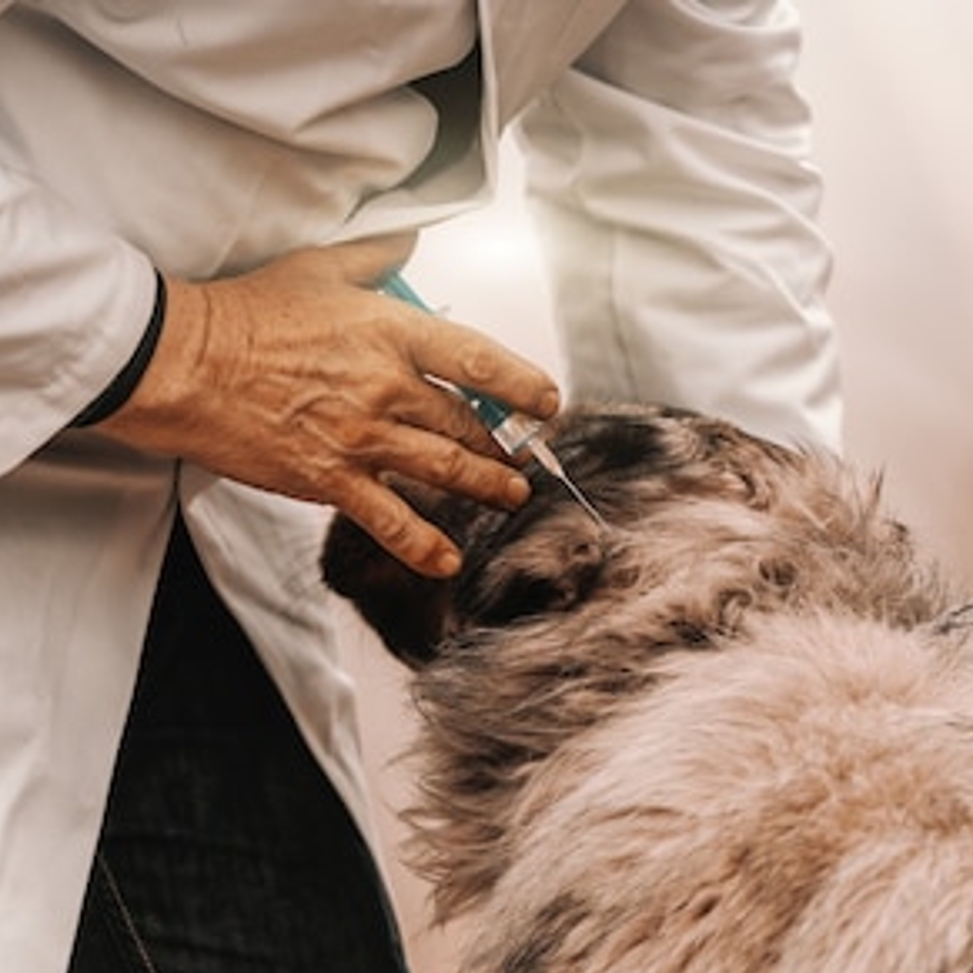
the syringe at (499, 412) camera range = 1540 millimetres.
